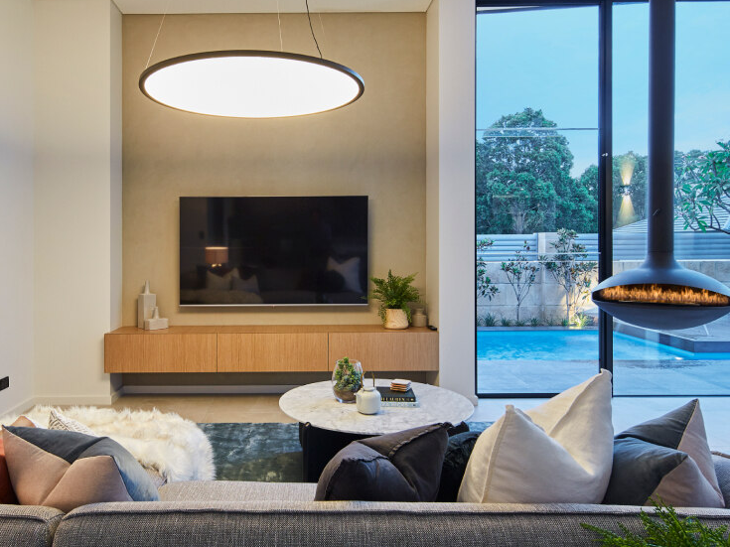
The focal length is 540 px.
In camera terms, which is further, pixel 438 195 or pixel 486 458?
pixel 438 195

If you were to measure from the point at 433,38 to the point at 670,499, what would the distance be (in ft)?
12.2

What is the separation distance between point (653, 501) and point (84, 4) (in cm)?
444

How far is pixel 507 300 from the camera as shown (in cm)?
438

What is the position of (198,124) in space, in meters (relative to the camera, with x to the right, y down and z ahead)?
(-1.35, -1.20, 4.20)

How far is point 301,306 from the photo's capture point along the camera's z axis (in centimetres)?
436

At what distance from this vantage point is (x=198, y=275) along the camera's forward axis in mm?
4192

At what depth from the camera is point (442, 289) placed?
4109 mm

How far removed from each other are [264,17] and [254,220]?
1.62m

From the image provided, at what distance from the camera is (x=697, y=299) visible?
266 centimetres

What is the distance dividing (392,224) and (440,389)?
1.75 meters

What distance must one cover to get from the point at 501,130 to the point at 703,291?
209 centimetres

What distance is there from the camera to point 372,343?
4.09 m

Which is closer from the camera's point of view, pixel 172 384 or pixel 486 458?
pixel 486 458

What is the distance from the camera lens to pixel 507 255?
438 centimetres

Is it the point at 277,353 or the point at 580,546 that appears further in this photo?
the point at 277,353

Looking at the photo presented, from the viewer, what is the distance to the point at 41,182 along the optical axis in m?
3.75

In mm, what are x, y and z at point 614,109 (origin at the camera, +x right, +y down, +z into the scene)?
(1855, -1248, 4361)

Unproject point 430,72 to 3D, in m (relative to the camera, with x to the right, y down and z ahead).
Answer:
(0.49, -1.57, 4.29)

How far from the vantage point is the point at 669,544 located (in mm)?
957

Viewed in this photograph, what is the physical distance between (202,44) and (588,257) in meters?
3.45
